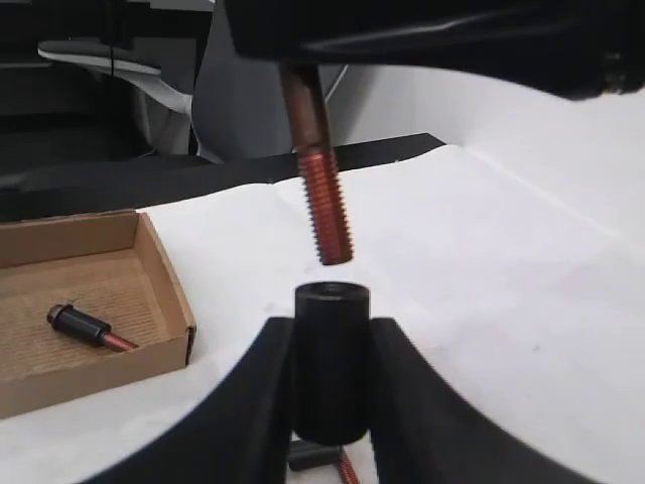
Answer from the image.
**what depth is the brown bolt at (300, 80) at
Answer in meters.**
Close to 0.108m.

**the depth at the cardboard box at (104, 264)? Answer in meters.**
Around 0.440m.

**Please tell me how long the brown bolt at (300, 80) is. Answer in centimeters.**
4.5cm.

